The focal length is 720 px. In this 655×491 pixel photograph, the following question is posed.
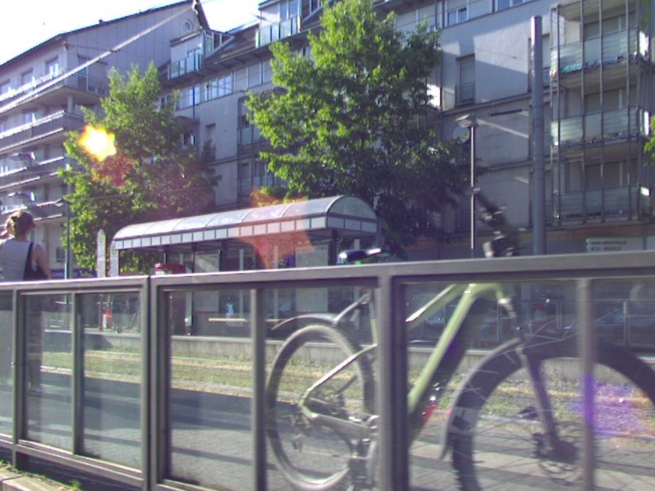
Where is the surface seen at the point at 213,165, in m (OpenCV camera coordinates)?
(-6.86, -4.66, 44.17)

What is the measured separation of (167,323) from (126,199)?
818 inches

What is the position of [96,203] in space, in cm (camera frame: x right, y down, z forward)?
(-1215, -214, 3845)

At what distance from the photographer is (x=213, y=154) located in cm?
4429

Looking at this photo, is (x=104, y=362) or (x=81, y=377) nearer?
(x=81, y=377)

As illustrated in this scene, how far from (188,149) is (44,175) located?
50.9 ft

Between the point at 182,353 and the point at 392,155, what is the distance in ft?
52.5

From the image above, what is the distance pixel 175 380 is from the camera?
10.1m

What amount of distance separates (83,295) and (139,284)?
0.71 meters

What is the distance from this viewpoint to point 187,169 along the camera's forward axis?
37.6 metres

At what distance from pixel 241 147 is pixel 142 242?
70.6 ft

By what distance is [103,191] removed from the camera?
39577 mm

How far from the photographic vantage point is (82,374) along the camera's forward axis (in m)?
11.3

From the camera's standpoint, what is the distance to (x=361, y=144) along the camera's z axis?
1195 inches

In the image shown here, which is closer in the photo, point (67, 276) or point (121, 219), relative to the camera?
point (67, 276)

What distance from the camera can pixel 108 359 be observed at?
50.7 ft

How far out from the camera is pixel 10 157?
54734 millimetres

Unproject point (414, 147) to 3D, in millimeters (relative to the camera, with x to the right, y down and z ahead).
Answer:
(3738, -4062, 30813)

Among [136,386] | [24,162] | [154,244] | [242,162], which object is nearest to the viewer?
[136,386]

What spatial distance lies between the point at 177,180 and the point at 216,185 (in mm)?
3715

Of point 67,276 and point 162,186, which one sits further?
point 162,186

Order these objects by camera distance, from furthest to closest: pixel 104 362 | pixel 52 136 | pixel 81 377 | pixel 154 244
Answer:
pixel 52 136 → pixel 154 244 → pixel 104 362 → pixel 81 377

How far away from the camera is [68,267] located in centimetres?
343
